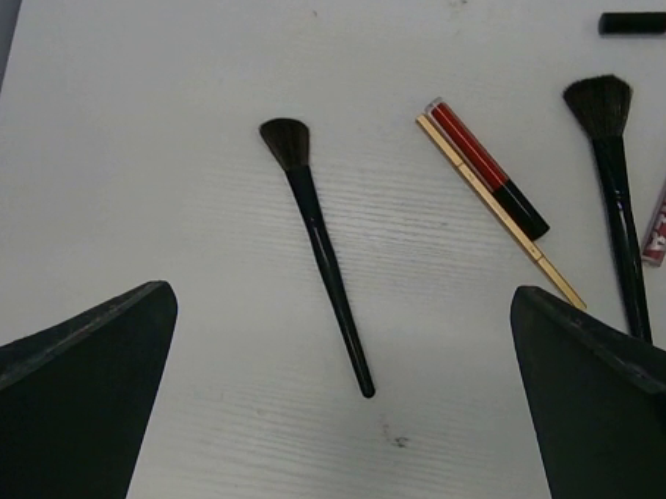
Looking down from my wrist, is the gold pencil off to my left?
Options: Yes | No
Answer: No
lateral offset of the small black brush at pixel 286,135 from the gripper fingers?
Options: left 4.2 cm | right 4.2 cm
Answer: left 4.2 cm
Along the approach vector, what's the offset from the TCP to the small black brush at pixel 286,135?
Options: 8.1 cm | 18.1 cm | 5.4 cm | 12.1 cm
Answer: 18.1 cm
